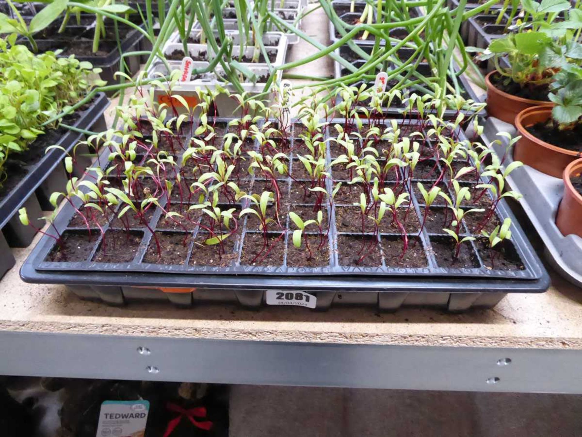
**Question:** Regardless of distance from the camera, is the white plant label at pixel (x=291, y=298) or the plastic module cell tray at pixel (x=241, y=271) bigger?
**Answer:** plastic module cell tray

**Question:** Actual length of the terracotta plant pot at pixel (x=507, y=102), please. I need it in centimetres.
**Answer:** 7.2

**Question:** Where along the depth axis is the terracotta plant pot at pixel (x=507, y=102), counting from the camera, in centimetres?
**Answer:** 63.4

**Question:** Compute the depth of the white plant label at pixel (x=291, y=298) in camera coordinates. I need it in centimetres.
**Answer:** 46.1

